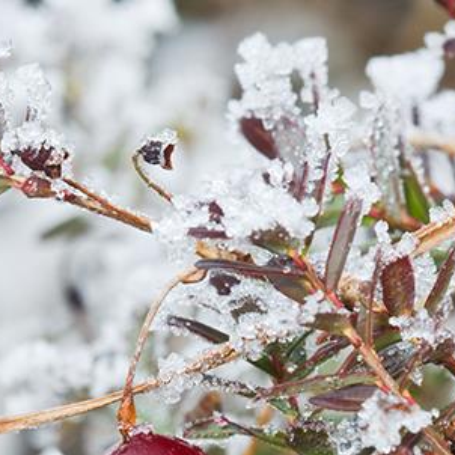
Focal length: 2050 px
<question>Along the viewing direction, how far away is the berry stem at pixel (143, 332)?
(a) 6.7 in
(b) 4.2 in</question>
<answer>(a)</answer>
